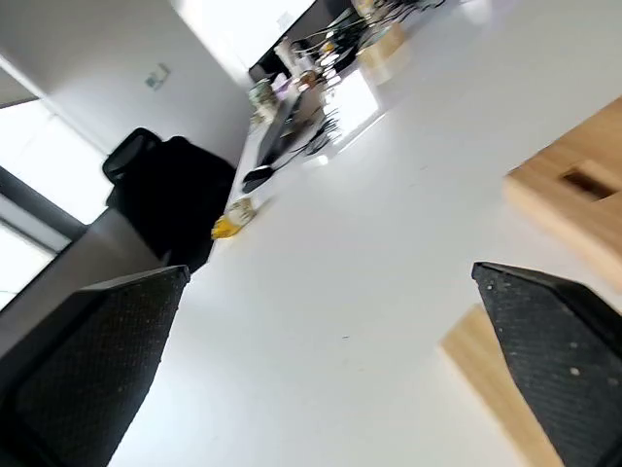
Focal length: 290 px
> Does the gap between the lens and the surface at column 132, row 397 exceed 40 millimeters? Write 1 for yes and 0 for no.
1
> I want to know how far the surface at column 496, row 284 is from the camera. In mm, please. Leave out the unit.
86
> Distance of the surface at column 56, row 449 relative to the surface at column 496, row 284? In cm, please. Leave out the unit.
10.4
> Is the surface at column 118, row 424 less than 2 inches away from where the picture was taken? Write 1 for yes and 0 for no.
0
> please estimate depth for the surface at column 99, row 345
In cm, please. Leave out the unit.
6.0
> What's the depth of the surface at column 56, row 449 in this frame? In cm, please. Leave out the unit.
4.8
